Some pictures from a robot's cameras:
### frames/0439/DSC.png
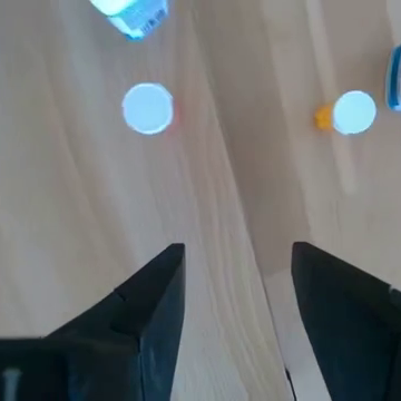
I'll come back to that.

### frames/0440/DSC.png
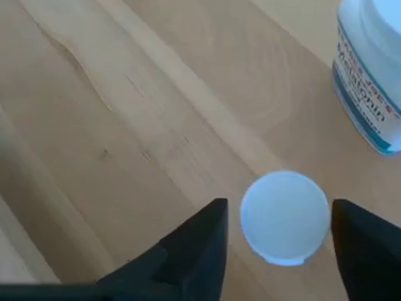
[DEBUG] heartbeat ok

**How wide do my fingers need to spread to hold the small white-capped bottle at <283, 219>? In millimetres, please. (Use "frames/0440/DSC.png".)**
25 millimetres

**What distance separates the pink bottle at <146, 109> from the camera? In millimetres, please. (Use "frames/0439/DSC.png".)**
194 millimetres

